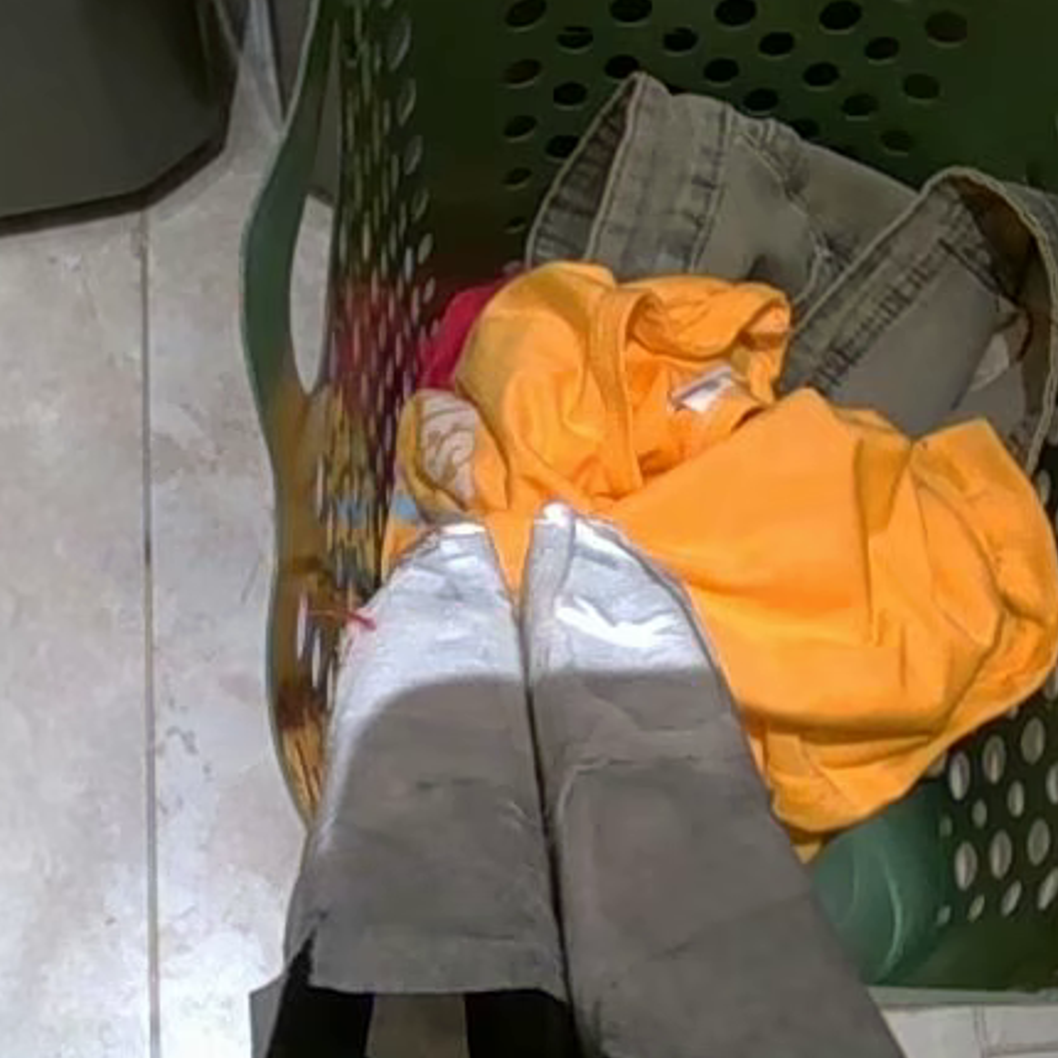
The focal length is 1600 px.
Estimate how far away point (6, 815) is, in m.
0.669
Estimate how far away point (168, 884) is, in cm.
65.8
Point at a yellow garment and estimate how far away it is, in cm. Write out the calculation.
Location: (852, 544)
Edge pixels: (500, 291), (991, 717)
Apparent size = sqrt((991 - 500)**2 + (717 - 291)**2) = 650 px
Real size ~ 21.7 cm
Depth = focal length * real size / apparent size = 1600 * 21.7 / 650 = 53.4 cm
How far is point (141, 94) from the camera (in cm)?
68.9
